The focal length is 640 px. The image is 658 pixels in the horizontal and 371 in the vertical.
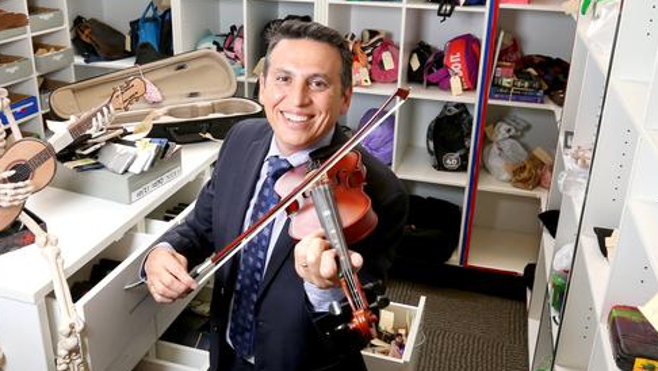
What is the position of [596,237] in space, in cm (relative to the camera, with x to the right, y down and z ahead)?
(73, 14, 180)

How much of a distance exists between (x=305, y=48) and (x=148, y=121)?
0.96m

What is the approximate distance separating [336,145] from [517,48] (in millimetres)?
1975

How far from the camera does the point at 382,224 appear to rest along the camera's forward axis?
55.3 inches

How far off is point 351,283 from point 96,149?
102 cm

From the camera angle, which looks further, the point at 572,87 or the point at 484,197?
the point at 484,197

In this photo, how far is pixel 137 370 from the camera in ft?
6.41

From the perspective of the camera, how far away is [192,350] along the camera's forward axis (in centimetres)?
198

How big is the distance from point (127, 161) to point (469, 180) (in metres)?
1.72

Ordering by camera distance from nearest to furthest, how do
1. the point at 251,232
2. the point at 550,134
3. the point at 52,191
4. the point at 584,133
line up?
1. the point at 251,232
2. the point at 52,191
3. the point at 584,133
4. the point at 550,134

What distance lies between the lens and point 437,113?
11.1 ft

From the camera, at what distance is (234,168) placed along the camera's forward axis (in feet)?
4.97

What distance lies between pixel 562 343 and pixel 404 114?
154 cm

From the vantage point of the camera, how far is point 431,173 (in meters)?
3.16

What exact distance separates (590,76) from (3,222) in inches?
73.9

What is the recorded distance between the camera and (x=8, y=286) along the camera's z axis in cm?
133

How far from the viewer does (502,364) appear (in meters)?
2.65

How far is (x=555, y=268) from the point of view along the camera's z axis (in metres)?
2.22

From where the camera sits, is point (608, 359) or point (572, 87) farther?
point (572, 87)

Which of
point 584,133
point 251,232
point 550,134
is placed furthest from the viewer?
point 550,134

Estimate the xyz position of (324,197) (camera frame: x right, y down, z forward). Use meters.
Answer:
(-0.01, 0.02, 1.20)

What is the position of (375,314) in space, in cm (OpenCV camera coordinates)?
(9, 24, 120)

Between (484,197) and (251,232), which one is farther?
(484,197)
